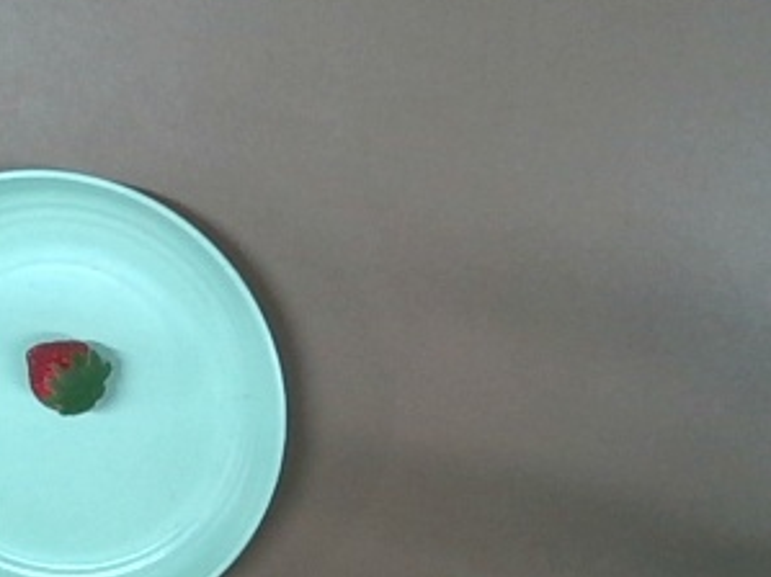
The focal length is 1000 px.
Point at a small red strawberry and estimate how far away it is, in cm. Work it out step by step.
Pixel: (70, 372)
Endpoints: (29, 377), (107, 377)
Span in pixels = 107 - 29 = 78 px
Real span ≈ 3.1 cm
Distance from the camera = focal length · real span / span in pixels = 1000 · 3.1 / 78 = 39.7 cm
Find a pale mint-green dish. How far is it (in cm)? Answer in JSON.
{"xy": [42, 524], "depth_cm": 44.0}
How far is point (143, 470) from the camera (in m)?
0.432
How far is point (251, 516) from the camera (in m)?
0.417
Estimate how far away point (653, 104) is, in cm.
39.5
